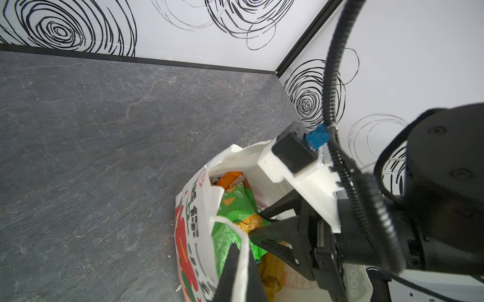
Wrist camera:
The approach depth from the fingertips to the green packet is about 4.2 in.
